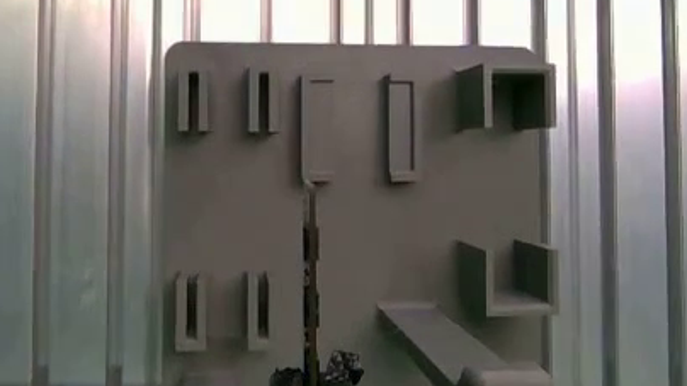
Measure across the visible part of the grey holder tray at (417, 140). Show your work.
True size ≈ 20.1 cm
Edges: (162, 247), (553, 250)
Apparent size = sqrt((553 - 162)^2 + (250 - 247)^2) = 391 px
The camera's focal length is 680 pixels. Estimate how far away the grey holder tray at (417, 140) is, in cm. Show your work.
Distance = focal length * true size / apparent size = 680 * 20.1 / 391 = 35.0 cm
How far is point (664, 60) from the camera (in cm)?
38.9
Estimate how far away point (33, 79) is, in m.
0.364
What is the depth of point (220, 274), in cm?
35.9
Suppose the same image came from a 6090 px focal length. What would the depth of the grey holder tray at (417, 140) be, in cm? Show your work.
Distance = focal length * true size / apparent size = 6090 * 20.1 / 391 = 313.1 cm
